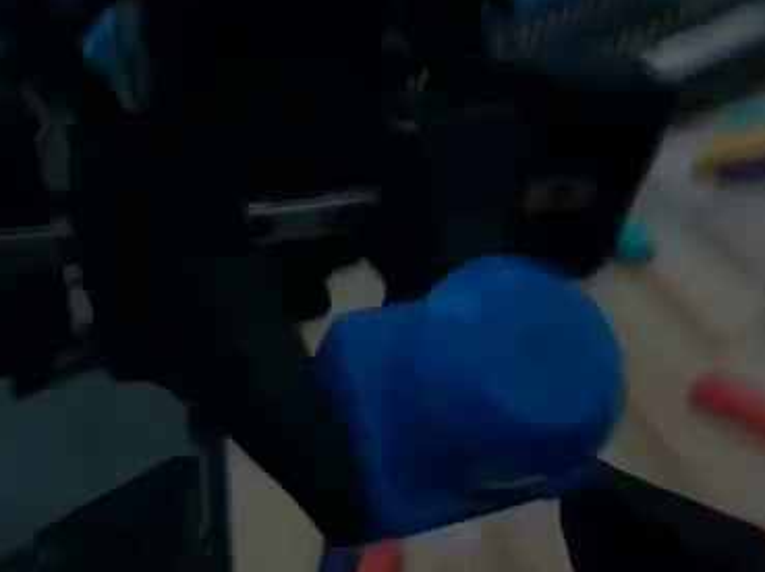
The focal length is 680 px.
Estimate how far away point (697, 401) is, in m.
0.489
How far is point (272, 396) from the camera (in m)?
0.104
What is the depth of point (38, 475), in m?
2.118
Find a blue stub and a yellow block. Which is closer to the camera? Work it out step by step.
Blue stub: at (469, 374), depth ≈ 8.2 cm
Yellow block: at (755, 144), depth ≈ 65.3 cm
Depths: 8.2 < 65.3
Closer to the camera: blue stub
